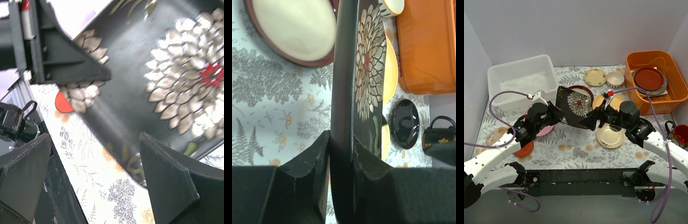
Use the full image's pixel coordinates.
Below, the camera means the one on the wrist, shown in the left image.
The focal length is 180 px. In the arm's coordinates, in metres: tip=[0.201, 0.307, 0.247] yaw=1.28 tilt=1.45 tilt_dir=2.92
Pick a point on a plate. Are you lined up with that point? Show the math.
Plate: at (171, 84)
Where the gripper would land if it went straight down: (161, 185)
Error right in the picture ≈ 0.064 m
Error up in the picture ≈ 0.075 m
Picture right, in the arm's axes = (cos(yaw), sin(yaw)) = (cos(1.28), sin(1.28)) = (0.287, 0.958)
Picture up, in the arm's axes = (-sin(yaw), cos(yaw)) = (-0.958, 0.287)
Move = error right × picture right + error up × picture up = 0.064 × (0.287, 0.958) + 0.075 × (-0.958, 0.287) = (-0.053, 0.083) m
Target = tip + move = (0.201, 0.307) + (-0.053, 0.083) = (0.148, 0.390) m
Distance to move = √((-0.053)² + 0.083²) = 0.098 m
Lined up (within 0.02 m)? 0.098 ≥ 0.02, so no
